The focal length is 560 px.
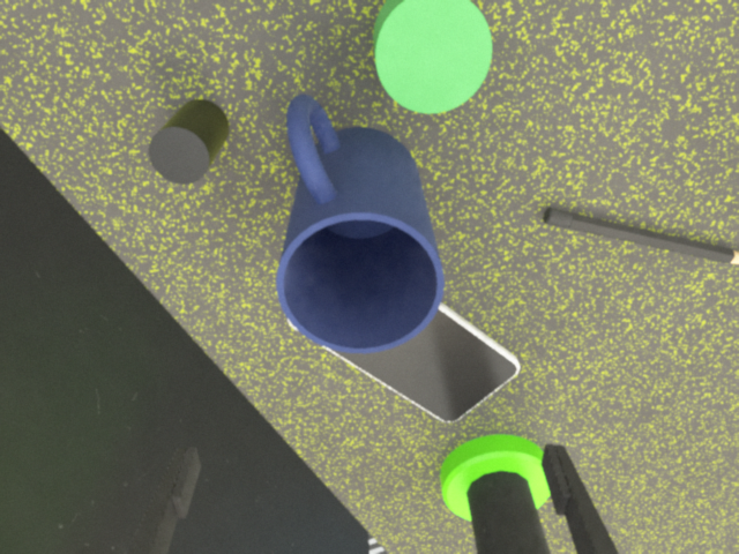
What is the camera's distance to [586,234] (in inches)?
13.91

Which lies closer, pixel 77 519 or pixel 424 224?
pixel 424 224

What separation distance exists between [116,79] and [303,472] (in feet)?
2.867

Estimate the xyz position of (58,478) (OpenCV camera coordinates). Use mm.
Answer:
(-320, 207, 576)

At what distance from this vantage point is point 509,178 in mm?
332

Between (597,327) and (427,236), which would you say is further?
(597,327)

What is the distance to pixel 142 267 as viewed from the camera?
360 millimetres

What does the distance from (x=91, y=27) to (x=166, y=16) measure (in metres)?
0.039

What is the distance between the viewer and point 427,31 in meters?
0.246

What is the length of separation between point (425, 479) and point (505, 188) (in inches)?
10.53

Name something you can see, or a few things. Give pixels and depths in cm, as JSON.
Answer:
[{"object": "pencil", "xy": [639, 236], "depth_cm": 34.4}, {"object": "cylinder", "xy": [431, 52], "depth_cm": 25.1}, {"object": "phone", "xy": [441, 366], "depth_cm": 39.8}, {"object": "mug", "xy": [356, 260], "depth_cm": 32.4}]

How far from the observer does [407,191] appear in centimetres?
25.6

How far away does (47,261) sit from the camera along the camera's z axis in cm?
68.8

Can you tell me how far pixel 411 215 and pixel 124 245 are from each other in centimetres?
20.7

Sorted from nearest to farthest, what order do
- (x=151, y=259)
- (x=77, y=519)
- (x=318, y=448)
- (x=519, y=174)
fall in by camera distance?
(x=519, y=174) < (x=151, y=259) < (x=318, y=448) < (x=77, y=519)

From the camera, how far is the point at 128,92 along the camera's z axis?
302mm

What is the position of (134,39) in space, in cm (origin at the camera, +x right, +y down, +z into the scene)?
(-12.1, -12.2, 28.8)

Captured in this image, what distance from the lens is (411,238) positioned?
12.26 inches
